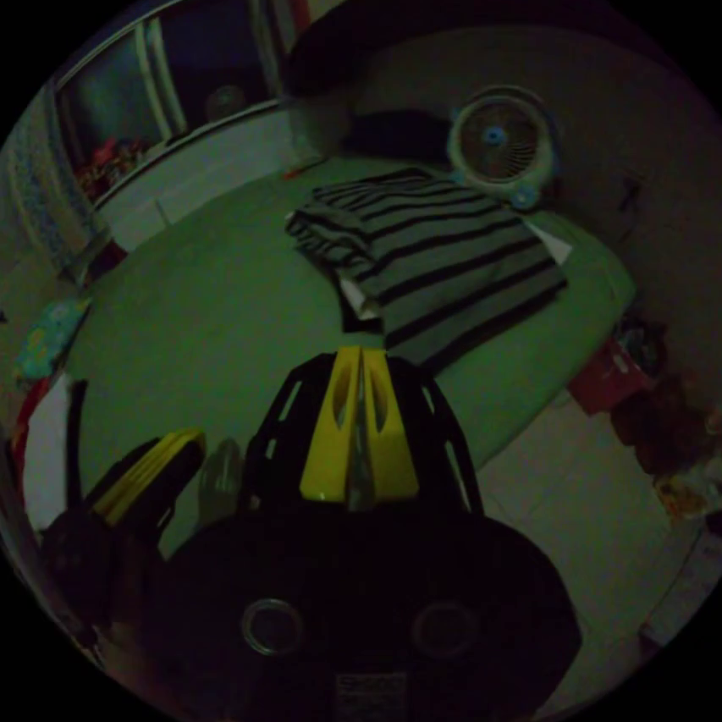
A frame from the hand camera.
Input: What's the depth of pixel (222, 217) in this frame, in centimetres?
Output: It's roughly 81.6 centimetres from the lens.
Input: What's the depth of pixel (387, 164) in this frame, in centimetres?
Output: It's roughly 83.6 centimetres from the lens.
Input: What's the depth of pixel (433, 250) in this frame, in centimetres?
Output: It's roughly 30.4 centimetres from the lens.
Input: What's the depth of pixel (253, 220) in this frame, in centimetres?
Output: It's roughly 68.2 centimetres from the lens.
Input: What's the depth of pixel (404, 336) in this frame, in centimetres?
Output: It's roughly 29.3 centimetres from the lens.
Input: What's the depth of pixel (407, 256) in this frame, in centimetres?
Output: It's roughly 29.8 centimetres from the lens.
